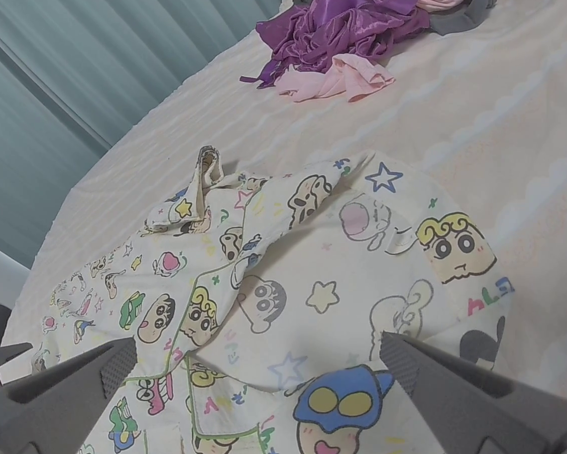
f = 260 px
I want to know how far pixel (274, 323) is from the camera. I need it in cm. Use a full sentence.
From the viewpoint of this photo, pixel (274, 323) is 18.0 centimetres away.
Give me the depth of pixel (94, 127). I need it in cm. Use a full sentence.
Along the camera's viewing axis, pixel (94, 127) is 125.4 centimetres out.
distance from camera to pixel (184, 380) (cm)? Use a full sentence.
Along the camera's viewing axis, pixel (184, 380) is 17.7 centimetres out.
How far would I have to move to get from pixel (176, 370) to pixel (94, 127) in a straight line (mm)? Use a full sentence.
The estimated distance from pixel (94, 127) to pixel (176, 370) is 1657 millimetres.
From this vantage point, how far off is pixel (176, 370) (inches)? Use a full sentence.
Pixel (176, 370) lies at roughly 7.3 inches from the camera.
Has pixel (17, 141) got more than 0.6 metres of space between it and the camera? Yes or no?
Yes
